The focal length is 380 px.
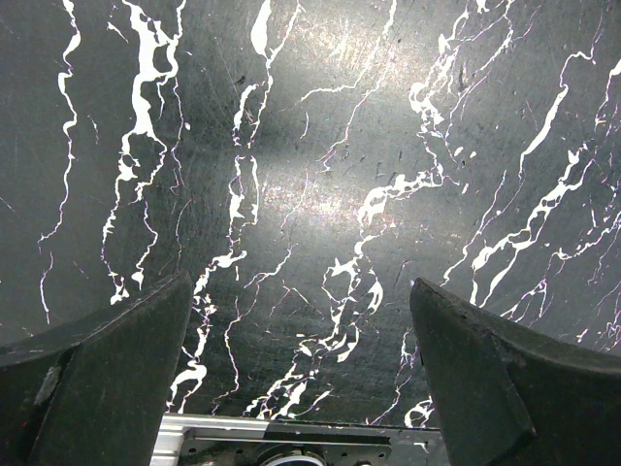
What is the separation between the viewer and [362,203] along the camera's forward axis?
25.5cm

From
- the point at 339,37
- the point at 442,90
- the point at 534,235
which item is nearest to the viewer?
the point at 339,37

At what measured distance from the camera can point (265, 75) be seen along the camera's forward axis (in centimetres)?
21.0

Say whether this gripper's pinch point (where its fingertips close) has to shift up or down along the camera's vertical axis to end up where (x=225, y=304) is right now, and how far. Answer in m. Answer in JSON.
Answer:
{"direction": "down", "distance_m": 0.030}

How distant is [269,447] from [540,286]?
10.72 inches

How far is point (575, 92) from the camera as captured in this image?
251 mm

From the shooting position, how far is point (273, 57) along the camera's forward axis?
20.7cm

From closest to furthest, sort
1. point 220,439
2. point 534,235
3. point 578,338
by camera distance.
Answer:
point 534,235, point 220,439, point 578,338

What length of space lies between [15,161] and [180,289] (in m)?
0.144

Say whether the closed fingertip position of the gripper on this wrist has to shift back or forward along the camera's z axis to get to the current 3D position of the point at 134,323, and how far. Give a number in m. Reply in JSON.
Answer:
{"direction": "back", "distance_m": 0.049}

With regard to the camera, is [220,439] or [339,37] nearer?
[339,37]

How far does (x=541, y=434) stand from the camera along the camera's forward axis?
67mm

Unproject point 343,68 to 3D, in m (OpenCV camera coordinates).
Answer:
(0.023, -0.096, 0.217)

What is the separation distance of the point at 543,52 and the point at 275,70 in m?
0.170

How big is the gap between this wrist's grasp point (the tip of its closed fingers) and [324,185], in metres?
0.109

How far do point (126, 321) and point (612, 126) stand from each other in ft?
1.088

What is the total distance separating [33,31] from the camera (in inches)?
7.17

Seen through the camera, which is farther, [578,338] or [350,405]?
[578,338]

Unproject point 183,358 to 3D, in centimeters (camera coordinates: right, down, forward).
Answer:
(-8.8, 9.1, 28.1)

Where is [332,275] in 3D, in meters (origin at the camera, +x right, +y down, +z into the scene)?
(0.021, 0.029, 0.275)

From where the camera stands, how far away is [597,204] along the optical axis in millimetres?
295

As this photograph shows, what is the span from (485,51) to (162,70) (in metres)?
0.189

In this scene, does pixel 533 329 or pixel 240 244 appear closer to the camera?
pixel 240 244

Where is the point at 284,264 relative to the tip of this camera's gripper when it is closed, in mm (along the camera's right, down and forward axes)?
(-11, 1, 114)

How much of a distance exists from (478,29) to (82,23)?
216mm

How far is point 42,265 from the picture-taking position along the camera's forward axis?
0.758 ft

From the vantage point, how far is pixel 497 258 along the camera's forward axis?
0.298 metres
